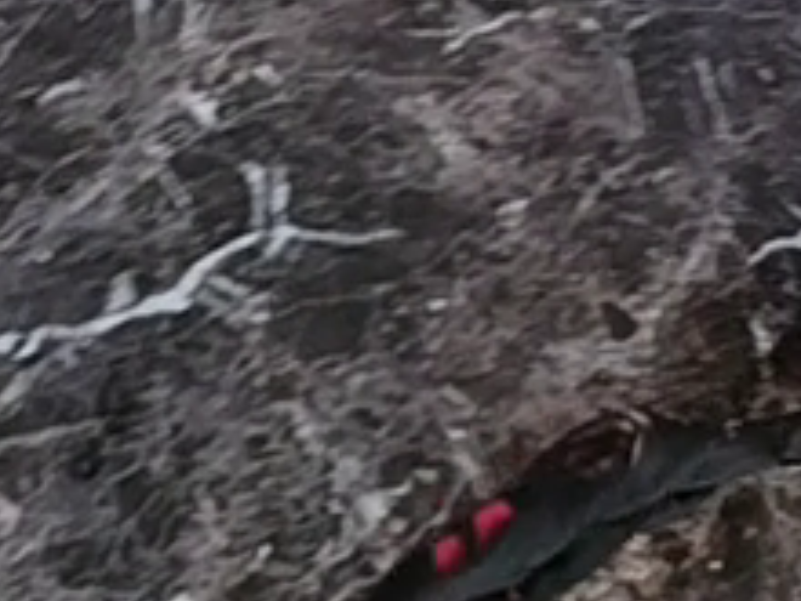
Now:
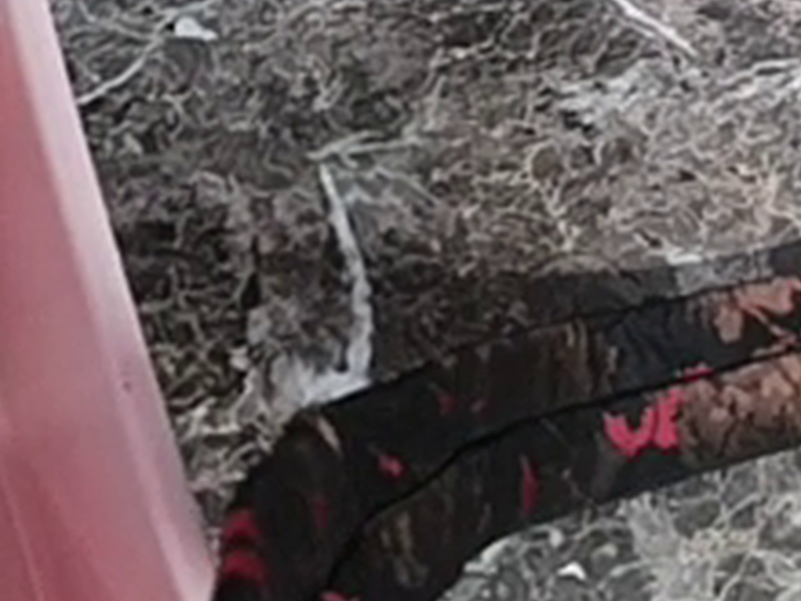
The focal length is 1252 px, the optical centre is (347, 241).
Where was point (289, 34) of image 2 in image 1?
out of view
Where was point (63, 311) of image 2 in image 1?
out of view
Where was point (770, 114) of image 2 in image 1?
out of view
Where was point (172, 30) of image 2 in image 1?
out of view
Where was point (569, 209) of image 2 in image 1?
out of view
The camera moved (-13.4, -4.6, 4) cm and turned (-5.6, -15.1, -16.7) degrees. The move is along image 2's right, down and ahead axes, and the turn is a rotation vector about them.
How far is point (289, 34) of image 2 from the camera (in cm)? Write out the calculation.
Match in image 1: out of view, so can't triangulate
Depth: about 26.6 cm
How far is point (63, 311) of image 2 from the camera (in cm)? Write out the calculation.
Match in image 1: out of view, so can't triangulate
Depth: about 16.4 cm
